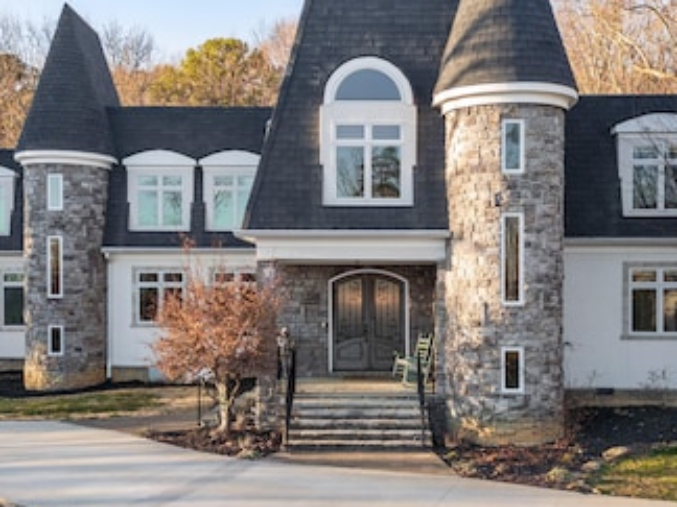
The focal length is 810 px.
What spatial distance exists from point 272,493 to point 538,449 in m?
4.47

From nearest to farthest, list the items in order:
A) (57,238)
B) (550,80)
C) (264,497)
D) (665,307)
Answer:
(264,497) < (550,80) < (665,307) < (57,238)

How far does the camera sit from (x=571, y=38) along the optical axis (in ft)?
110

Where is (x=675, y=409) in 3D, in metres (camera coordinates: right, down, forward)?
(5.89, 2.73, 13.98)

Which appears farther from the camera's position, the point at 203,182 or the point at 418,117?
the point at 203,182

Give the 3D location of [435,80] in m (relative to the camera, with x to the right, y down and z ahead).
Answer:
(1.71, -3.04, 14.26)

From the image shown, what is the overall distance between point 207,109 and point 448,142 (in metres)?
8.99

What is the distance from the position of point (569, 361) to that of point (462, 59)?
5808 mm

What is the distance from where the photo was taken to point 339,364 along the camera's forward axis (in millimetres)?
15469

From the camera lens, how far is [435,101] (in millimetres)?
13043

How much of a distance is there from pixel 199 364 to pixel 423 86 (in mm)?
6227

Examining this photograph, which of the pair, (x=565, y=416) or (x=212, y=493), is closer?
(x=212, y=493)

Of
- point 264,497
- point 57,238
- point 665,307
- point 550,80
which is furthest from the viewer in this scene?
point 57,238

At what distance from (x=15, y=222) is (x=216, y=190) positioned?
214 inches

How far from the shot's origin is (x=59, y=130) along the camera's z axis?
59.9 feet

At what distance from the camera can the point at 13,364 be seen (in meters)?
20.6

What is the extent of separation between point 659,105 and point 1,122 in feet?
90.4

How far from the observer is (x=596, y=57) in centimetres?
3190

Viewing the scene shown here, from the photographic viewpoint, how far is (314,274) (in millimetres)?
15515

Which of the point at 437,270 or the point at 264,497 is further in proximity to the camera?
the point at 437,270

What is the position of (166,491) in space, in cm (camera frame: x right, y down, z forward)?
(-193, 268, 915)

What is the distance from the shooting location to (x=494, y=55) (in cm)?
1232

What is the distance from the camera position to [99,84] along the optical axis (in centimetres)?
2017
